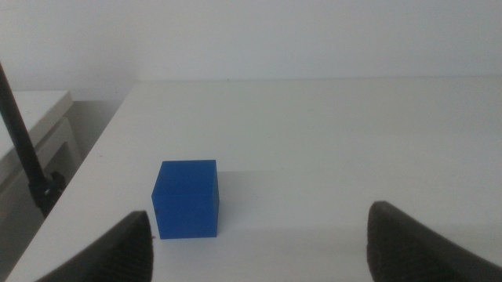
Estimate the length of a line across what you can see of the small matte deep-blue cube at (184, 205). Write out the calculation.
Physical size ≈ 7.0 cm
Edges: (183, 161), (186, 238)
Apparent size = sqrt((186 - 183)^2 + (238 - 161)^2) = 77 px
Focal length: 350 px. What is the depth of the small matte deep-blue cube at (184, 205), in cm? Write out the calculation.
Distance = focal length * physical size / apparent size = 350 * 7.0 / 77 = 31.8 cm
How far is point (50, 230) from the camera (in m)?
0.336
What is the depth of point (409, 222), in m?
0.098
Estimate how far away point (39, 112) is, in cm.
54.4
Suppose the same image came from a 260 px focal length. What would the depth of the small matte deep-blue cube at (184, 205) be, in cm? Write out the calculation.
Distance = focal length * physical size / apparent size = 260 * 7.0 / 77 = 23.6 cm
